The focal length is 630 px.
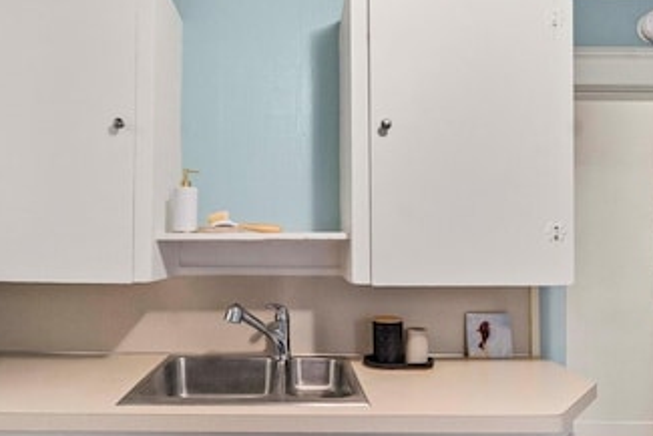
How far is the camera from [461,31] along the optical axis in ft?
5.88

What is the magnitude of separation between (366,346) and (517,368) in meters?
0.49

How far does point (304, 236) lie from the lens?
72.5 inches

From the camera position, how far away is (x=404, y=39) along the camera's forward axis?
178cm

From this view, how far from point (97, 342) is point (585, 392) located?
1.51 meters

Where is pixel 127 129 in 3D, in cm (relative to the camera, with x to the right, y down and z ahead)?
(-55, -24, 171)

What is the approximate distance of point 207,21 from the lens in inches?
83.8

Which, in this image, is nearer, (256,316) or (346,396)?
(346,396)

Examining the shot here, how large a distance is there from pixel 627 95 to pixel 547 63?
3.59 ft

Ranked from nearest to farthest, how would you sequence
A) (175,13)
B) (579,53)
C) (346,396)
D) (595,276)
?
(346,396) < (175,13) < (579,53) < (595,276)

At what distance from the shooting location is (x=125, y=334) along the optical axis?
6.91ft

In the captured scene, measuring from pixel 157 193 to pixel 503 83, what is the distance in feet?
3.40

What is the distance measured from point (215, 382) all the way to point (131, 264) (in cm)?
57

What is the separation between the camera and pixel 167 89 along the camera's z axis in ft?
6.29

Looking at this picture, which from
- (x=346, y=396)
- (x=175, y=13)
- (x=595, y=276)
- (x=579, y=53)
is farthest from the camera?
(x=595, y=276)

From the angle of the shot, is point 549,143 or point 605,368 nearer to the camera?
point 549,143

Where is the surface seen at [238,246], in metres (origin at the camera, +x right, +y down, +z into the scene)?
(-0.30, 0.09, 2.07)

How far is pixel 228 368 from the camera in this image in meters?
2.06

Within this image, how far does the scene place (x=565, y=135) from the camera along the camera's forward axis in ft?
5.92

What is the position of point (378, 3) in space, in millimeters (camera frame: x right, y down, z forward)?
(147, -611, 1781)

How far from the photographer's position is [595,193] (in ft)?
12.4

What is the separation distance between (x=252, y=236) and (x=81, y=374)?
2.06 ft
